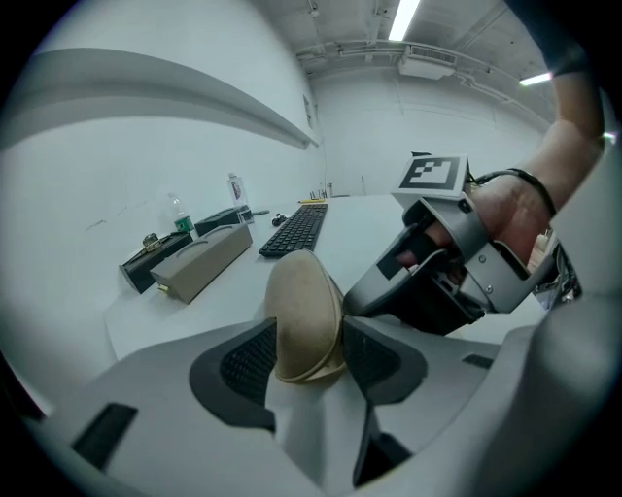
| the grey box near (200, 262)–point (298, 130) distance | 6.3 feet. |
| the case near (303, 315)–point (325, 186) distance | 9.7 feet. |
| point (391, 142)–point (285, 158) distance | 7.5 feet. |
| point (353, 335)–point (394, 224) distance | 1.4 feet. |
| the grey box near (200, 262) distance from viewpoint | 0.8 feet. |
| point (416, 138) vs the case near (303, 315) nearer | The case near (303, 315). |
